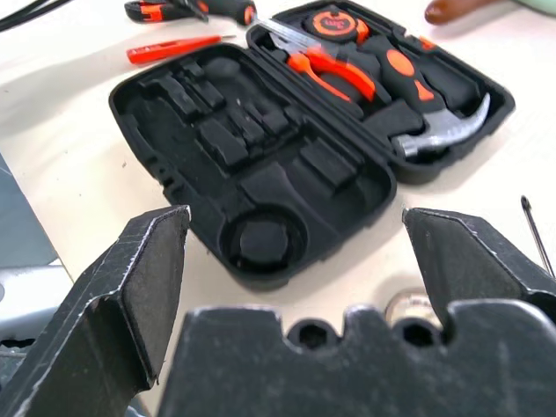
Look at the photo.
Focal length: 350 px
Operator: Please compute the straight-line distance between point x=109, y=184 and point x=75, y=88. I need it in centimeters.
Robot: About 15 cm, straight-line.
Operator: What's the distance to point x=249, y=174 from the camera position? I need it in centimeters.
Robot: Its depth is about 27 cm.
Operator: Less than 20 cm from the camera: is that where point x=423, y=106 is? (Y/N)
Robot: N.
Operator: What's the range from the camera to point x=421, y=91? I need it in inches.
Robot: Close to 12 in.
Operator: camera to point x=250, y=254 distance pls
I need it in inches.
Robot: Its depth is about 9 in.
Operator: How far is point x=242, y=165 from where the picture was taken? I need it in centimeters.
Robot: I'd estimate 28 cm.
